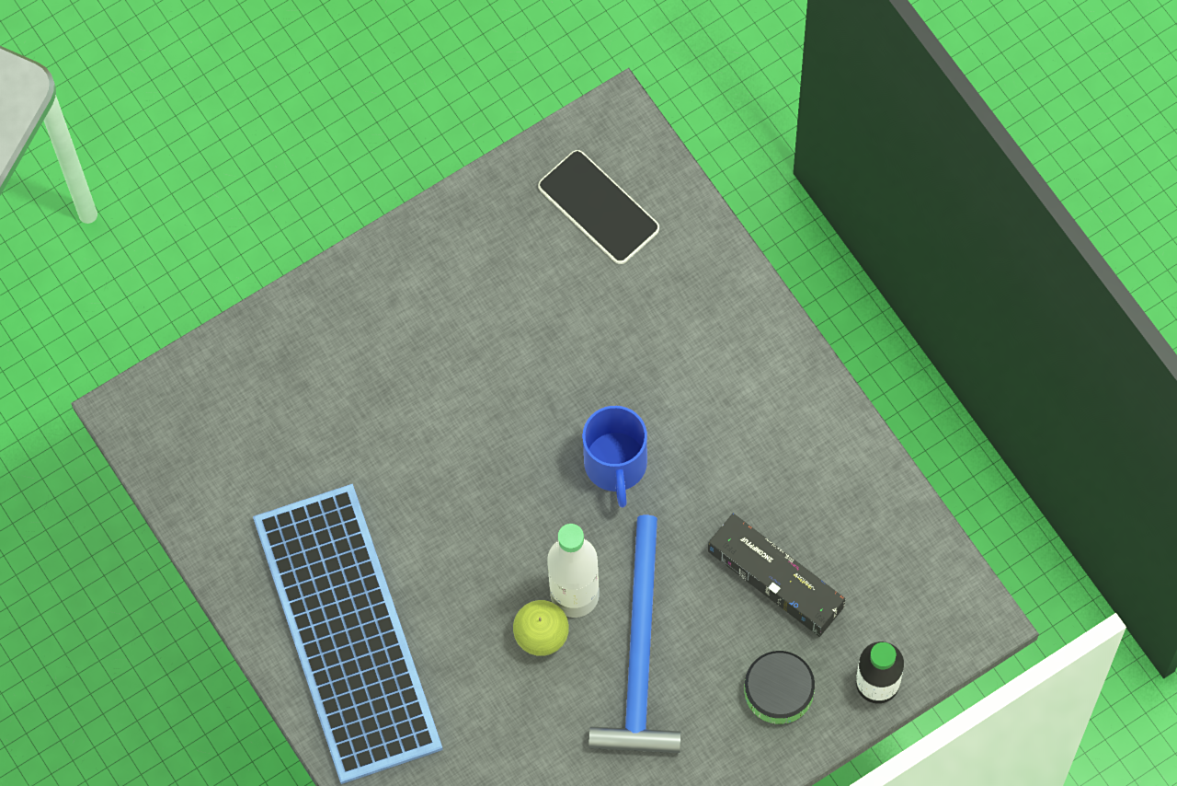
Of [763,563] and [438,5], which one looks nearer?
[763,563]

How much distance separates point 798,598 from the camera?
4.663 m

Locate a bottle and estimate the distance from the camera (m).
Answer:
(573, 572), 4.556 m

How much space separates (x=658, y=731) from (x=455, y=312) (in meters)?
0.610

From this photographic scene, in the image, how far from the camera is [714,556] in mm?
4722

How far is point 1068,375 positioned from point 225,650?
128.8 cm

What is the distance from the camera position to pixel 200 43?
5795mm

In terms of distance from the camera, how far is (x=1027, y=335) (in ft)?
16.738

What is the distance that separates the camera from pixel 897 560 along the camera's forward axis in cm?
472.0

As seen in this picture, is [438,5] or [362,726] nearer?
[362,726]

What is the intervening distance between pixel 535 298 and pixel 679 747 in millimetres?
619

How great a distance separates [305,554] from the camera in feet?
15.489

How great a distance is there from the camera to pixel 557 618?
4.642 metres

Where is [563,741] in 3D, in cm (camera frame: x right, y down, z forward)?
(-3.1, 42.3, 464.8)

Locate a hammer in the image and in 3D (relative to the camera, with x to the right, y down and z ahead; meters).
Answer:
(639, 659), at (0.062, 0.324, 4.655)

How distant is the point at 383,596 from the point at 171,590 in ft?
2.850

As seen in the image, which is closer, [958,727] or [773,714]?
[958,727]

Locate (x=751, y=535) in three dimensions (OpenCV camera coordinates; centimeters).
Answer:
(20.0, 17.4, 469.2)

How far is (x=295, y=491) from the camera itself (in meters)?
4.764
